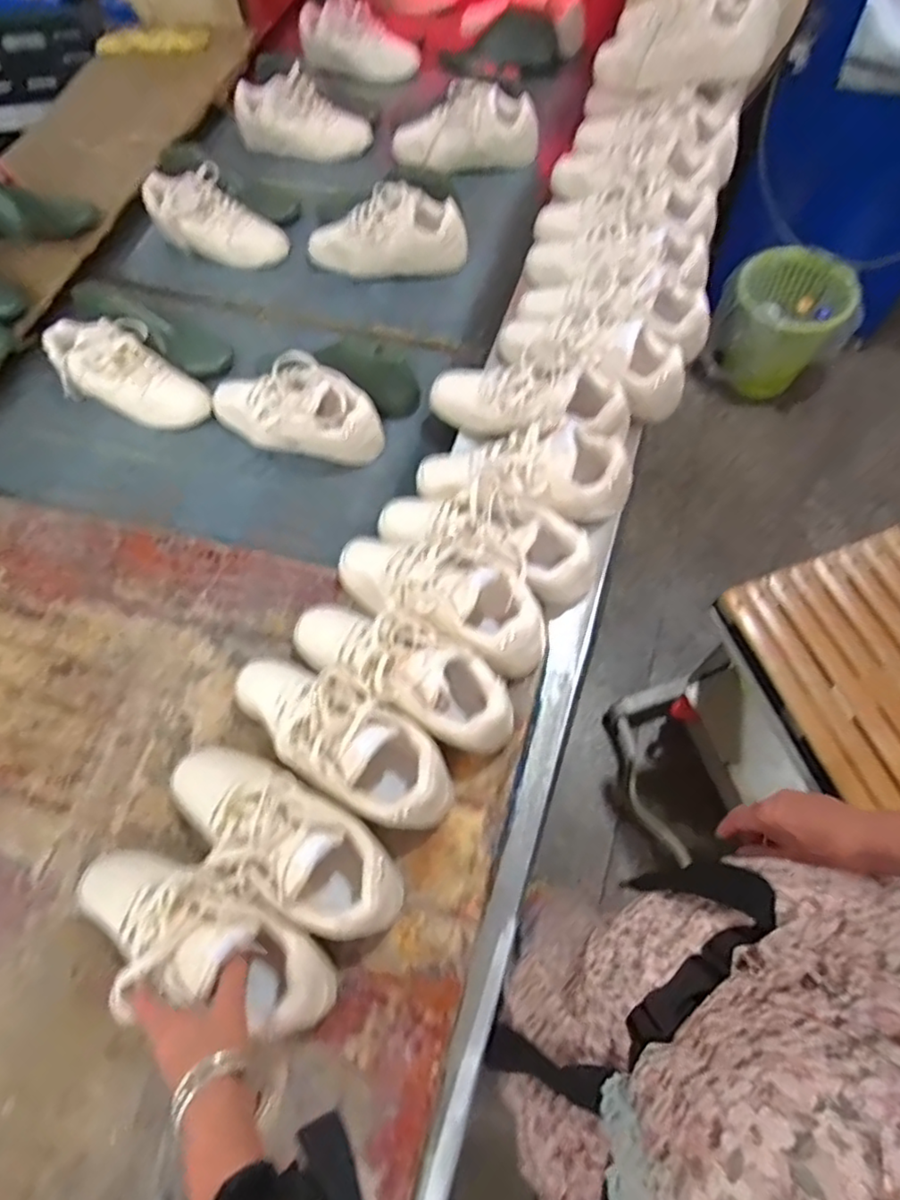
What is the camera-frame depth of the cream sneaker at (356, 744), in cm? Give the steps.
Edge pixels: (240, 670), (449, 810)
Actual size across the view ≈ 25.5 cm
Apparent size = √((449 - 240)² + (810 - 670)²) = 252 px
Focal length ≈ 630 px
Distance from the camera = focal length × actual size / apparent size = 630 × 25.5 / 252 = 63.8 cm
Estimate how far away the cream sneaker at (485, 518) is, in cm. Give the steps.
Edge pixels: (391, 500), (589, 591)
Actual size across the view ≈ 25.5 cm
Apparent size = √((589 - 391)² + (591 - 500)²) = 218 px
Distance from the camera = focal length × actual size / apparent size = 630 × 25.5 / 218 = 73.7 cm
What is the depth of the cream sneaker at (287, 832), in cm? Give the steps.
Edge pixels: (174, 768), (395, 921)
Actual size across the view ≈ 25.7 cm
Apparent size = √((395 - 174)² + (921 - 768)²) = 269 px
Distance from the camera = focal length × actual size / apparent size = 630 × 25.7 / 269 = 60.2 cm
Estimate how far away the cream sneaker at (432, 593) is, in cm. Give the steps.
Edge pixels: (344, 547), (546, 646)
Actual size across the view ≈ 24.8 cm
Apparent size = √((546 - 344)² + (646 - 547)²) = 225 px
Distance from the camera = focal length × actual size / apparent size = 630 × 24.8 / 225 = 69.4 cm
